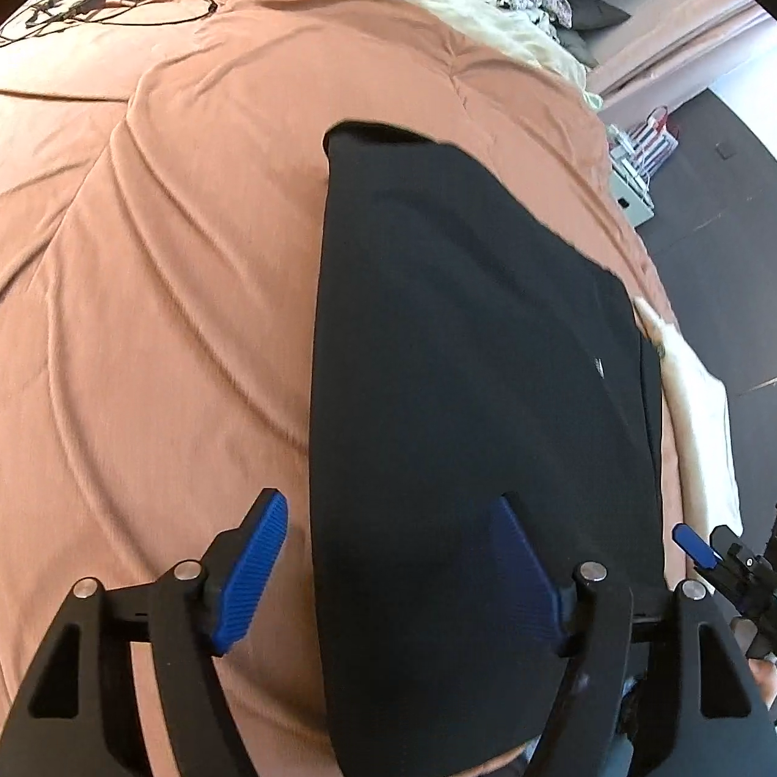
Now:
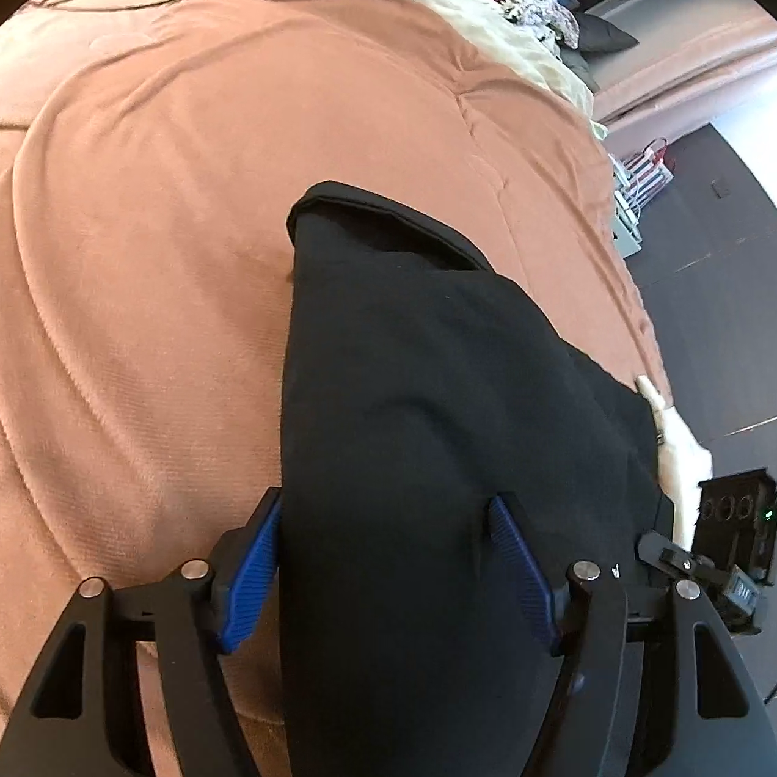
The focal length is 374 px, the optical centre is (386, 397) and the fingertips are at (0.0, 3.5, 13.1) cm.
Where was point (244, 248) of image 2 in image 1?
[294, 165]
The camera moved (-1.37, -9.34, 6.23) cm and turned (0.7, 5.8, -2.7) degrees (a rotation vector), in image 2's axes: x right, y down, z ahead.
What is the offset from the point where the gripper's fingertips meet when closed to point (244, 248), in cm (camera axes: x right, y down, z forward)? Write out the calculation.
Same point in image 1: (294, 165)
Lens distortion: too large to triangulate
Depth by eye ~ 14.7 cm
Right of the camera ~ -6.3 cm
Down from the camera ~ -6.6 cm
Offset = (right, down, depth) - fingertips = (-6.3, -6.6, 14.7) - (0.0, 3.5, 13.1) = (-6.3, -10.1, 1.6) cm
Would closing now pinch that exact spot? no
